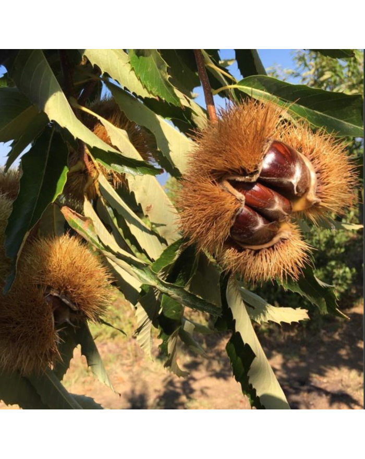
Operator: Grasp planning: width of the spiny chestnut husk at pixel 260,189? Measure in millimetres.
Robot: 78mm
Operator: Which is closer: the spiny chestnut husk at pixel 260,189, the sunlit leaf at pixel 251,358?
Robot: The spiny chestnut husk
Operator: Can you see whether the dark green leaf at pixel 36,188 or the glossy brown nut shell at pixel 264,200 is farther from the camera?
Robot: The dark green leaf
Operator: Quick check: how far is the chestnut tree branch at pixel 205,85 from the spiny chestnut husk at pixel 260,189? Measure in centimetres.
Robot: 7.3cm
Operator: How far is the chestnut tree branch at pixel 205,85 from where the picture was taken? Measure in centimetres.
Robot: 39.5cm
